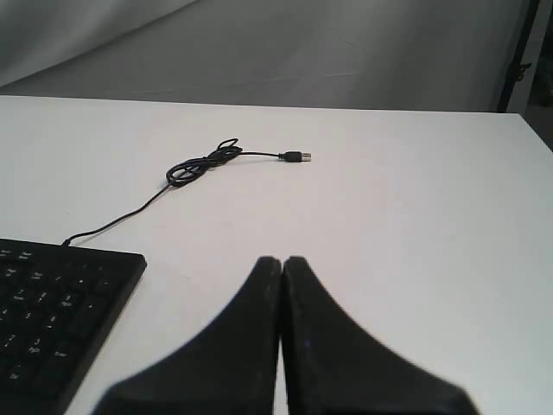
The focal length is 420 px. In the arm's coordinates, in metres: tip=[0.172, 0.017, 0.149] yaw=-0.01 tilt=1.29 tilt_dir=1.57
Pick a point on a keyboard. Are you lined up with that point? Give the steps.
Keyboard: pixel (64, 294)
Going straight down, the gripper lands: below the image
Error right in the image ≈ -0.160 m
Error up in the image ≈ 0.137 m
Image right, in the arm's axes = (cos(yaw), sin(yaw)) = (cos(-0.01), sin(-0.01)) = (1.000, -0.010)
Image up, in the arm's axes = (-sin(yaw), cos(yaw)) = (0.010, 1.000)
Move = error right × image right + error up × image up = -0.160 × (1.000, -0.010) + 0.137 × (0.010, 1.000) = (-0.159, 0.139) m
Target = tip + move = (0.172, 0.017) + (-0.159, 0.139) = (0.013, 0.156) m
Length of the move = √((-0.159)² + 0.139²) = 0.211 m
Lined up (within 0.02 m)? 0.211 ≥ 0.02, so no
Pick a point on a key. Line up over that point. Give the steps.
Key: pixel (89, 315)
Going straight down, the gripper lands: below the image
Error right in the image ≈ -0.135 m
Error up in the image ≈ 0.119 m
Image right, in the arm's axes = (cos(yaw), sin(yaw)) = (cos(-0.01), sin(-0.01)) = (1.000, -0.010)
Image up, in the arm's axes = (-sin(yaw), cos(yaw)) = (0.010, 1.000)
Move = error right × image right + error up × image up = -0.135 × (1.000, -0.010) + 0.119 × (0.010, 1.000) = (-0.134, 0.120) m
Target = tip + move = (0.172, 0.017) + (-0.134, 0.120) = (0.038, 0.137) m
Length of the move = √((-0.134)² + 0.120²) = 0.180 m
Already lined up (within 0.02 m)? 0.180 ≥ 0.02, so no
